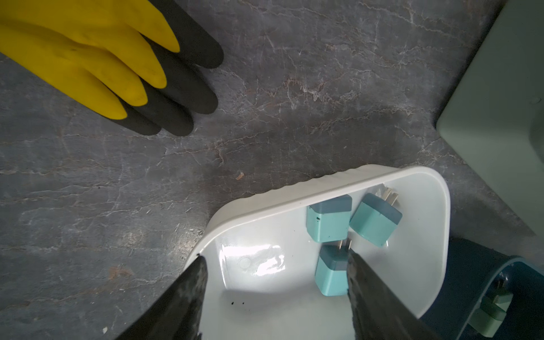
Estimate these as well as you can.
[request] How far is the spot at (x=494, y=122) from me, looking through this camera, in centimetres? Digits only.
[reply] 18.2
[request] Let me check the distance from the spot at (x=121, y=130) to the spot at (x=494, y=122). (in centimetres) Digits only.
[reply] 33.8
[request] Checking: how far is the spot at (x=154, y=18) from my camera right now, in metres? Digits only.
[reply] 0.124
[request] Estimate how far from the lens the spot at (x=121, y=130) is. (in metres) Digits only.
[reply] 0.156
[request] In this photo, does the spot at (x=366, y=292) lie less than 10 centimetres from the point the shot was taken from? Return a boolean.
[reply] True
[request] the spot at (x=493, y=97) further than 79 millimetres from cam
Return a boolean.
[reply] True
